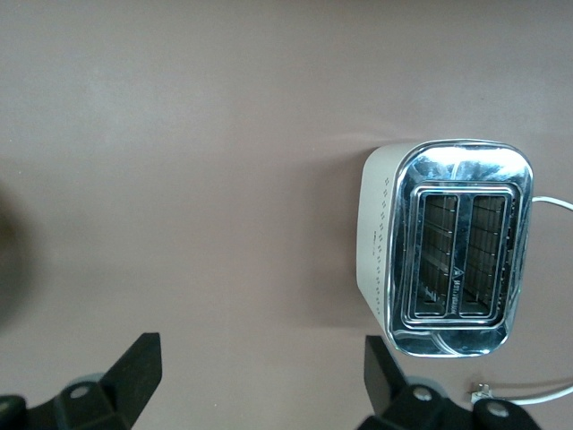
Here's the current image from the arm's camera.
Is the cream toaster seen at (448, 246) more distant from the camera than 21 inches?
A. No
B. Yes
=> A.
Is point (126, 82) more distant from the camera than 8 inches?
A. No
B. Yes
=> B.
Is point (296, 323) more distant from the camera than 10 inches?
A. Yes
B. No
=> A.
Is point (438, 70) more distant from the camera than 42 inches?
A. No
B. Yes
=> A.
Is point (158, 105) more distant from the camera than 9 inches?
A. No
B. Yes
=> B.
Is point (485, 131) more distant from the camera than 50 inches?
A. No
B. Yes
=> A.
